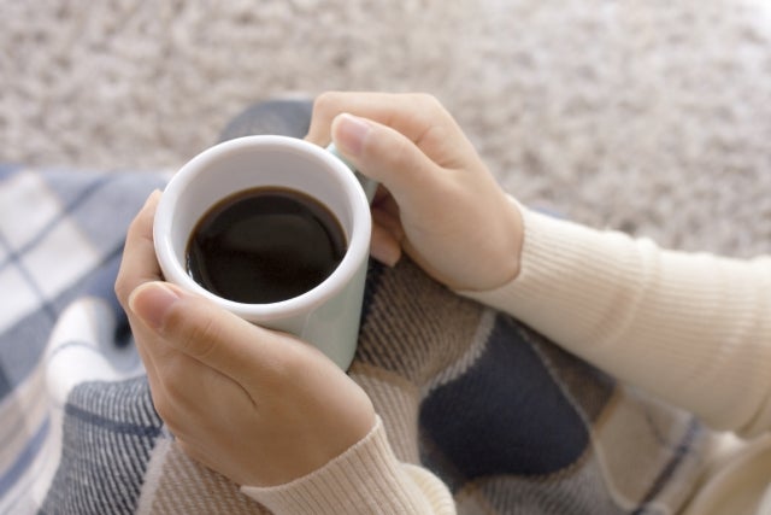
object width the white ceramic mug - 9.0 cm
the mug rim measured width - 8.1 cm
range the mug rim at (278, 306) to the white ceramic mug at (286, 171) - 7.1 cm
